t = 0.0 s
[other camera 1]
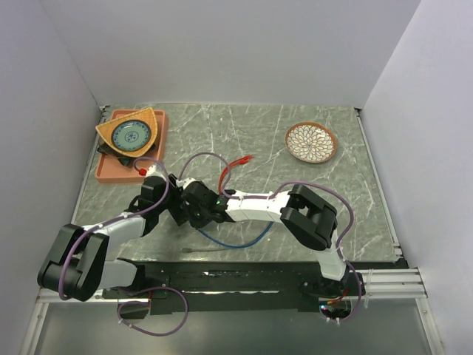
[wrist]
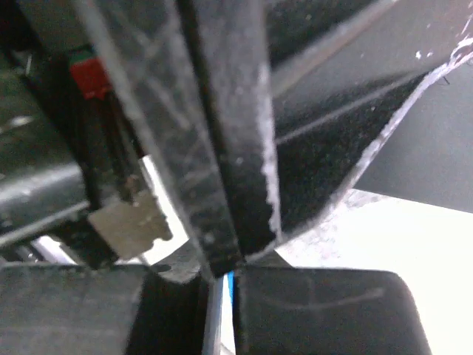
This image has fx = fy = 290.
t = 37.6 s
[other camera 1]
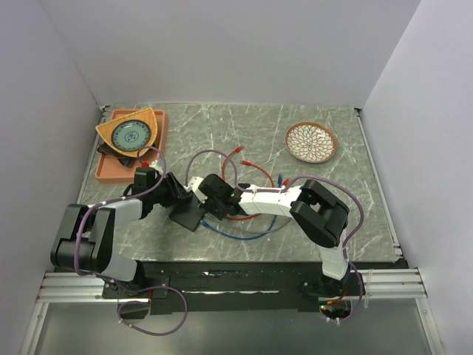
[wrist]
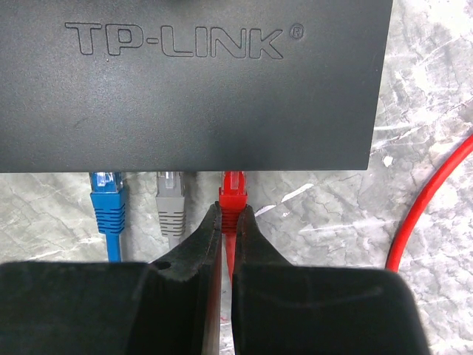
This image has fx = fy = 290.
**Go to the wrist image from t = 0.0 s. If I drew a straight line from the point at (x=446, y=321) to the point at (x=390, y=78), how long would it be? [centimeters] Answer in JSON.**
{"answer_cm": 15.4}

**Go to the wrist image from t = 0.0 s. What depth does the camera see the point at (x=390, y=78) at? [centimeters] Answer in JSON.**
{"answer_cm": 6.1}

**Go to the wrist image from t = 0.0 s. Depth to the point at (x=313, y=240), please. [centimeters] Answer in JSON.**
{"answer_cm": 15.8}

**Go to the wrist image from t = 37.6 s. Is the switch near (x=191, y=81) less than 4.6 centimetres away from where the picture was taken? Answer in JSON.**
{"answer": false}

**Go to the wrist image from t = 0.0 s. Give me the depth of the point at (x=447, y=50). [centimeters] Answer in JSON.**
{"answer_cm": 6.7}

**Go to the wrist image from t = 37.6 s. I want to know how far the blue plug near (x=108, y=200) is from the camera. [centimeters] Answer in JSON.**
{"answer_cm": 13.1}

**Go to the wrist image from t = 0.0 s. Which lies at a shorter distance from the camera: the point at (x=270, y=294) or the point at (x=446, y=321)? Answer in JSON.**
{"answer": "point at (x=270, y=294)"}

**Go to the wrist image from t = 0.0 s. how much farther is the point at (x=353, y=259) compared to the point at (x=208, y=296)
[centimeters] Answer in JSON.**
{"answer_cm": 7.9}

